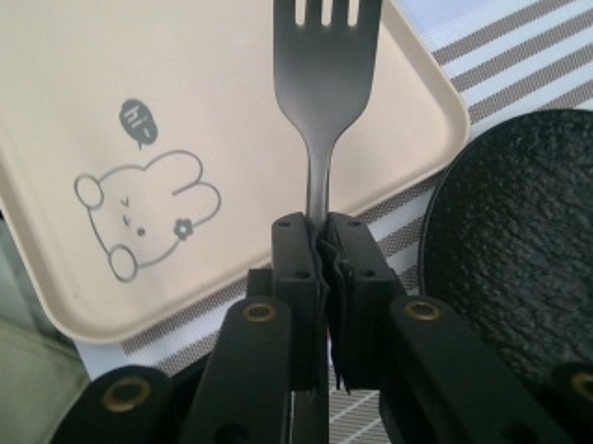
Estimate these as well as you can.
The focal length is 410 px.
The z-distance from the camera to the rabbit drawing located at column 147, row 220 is 22.8cm.
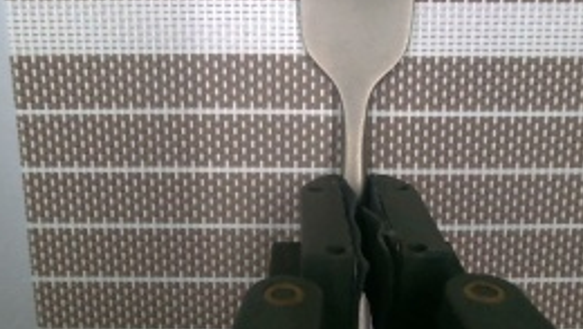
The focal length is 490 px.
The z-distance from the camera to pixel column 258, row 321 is 6.1cm.
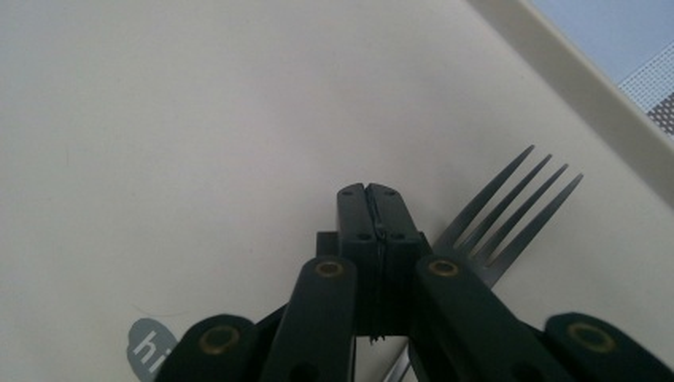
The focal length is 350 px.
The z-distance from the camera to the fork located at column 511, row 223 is 12.4cm.
